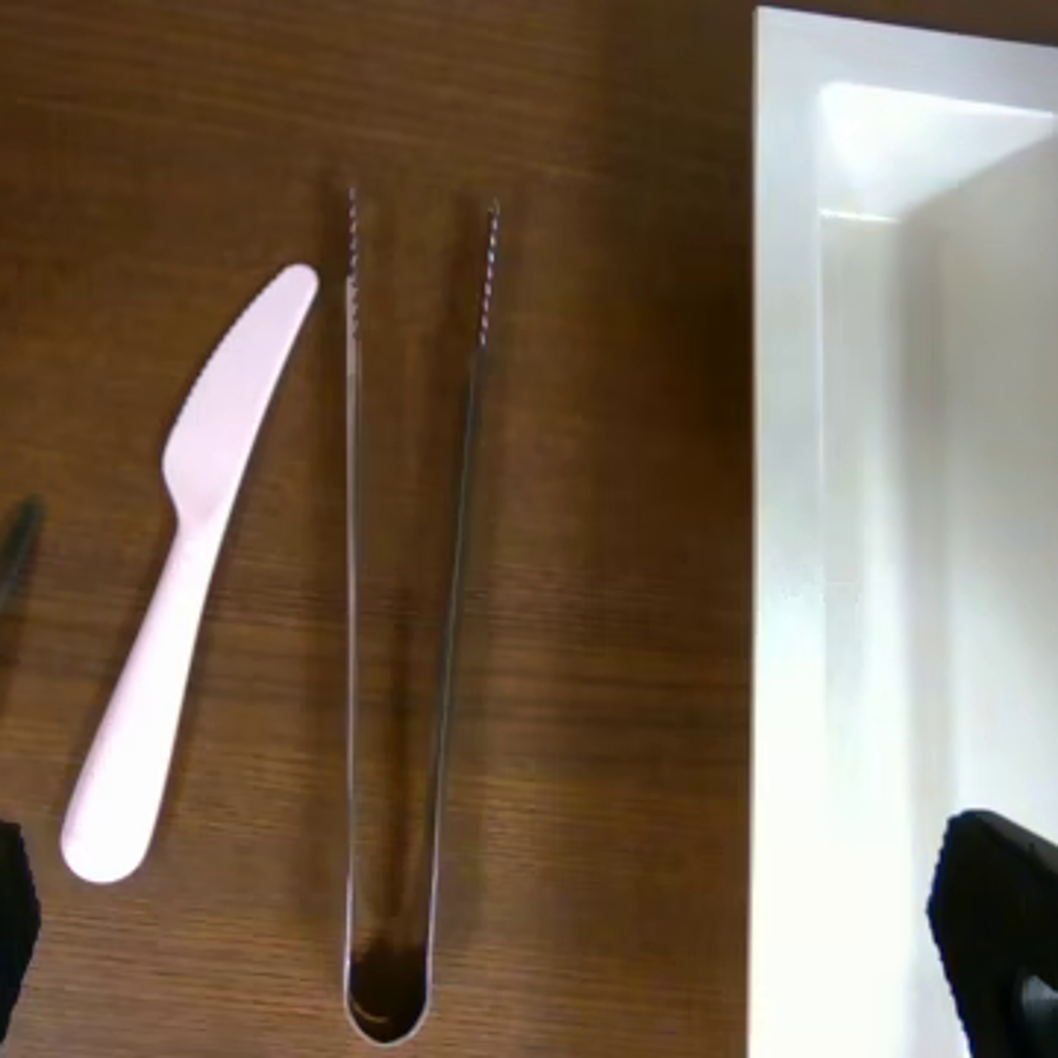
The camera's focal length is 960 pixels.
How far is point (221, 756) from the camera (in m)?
0.250
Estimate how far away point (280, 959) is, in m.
0.242
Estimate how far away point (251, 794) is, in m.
0.249
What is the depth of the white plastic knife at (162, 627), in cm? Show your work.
Actual size ≈ 16.4 cm
Endpoints: (87, 880), (264, 289)
Apparent size = sqrt((264 - 87)^2 + (880 - 289)^2) = 617 px
Distance = focal length * actual size / apparent size = 960 * 16.4 / 617 = 25.5 cm
